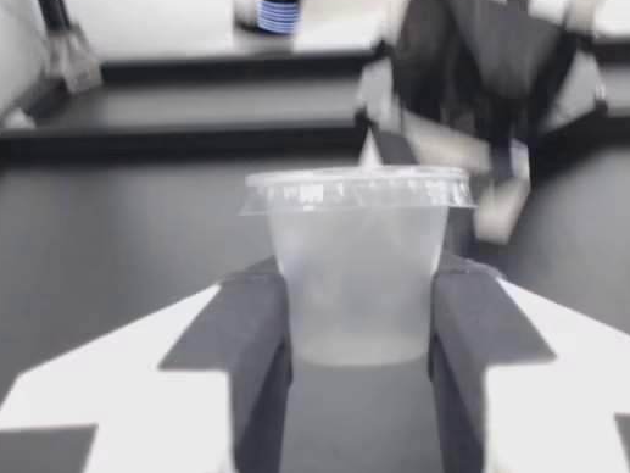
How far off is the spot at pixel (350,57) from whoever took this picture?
30.4 inches
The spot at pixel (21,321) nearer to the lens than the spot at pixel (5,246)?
yes
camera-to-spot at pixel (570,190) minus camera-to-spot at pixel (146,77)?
-11.9 inches
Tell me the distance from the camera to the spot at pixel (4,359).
17.9 inches
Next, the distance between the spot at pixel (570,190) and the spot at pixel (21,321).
14.3 inches
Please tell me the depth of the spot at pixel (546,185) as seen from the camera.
20.8 inches
